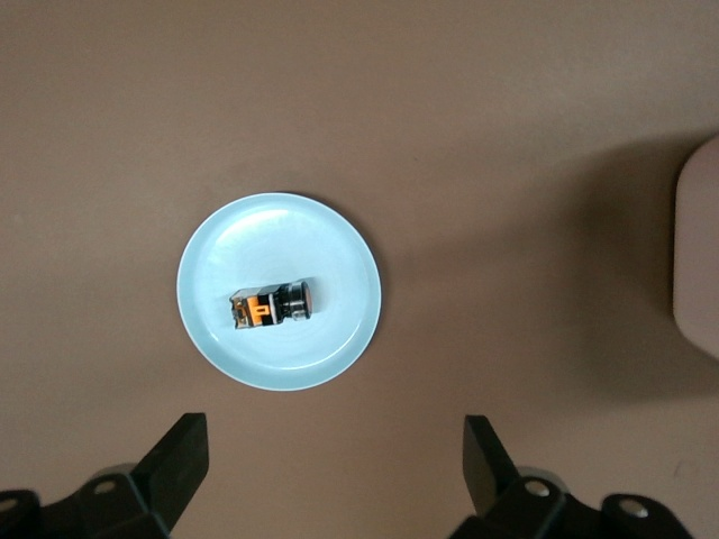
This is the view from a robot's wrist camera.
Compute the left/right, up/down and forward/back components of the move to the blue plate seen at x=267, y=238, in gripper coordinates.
3.0 in to the left, 2.9 in up and 9.4 in forward

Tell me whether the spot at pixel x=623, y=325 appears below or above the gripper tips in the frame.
above

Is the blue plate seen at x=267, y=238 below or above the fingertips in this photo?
above

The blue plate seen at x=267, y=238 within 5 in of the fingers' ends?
no

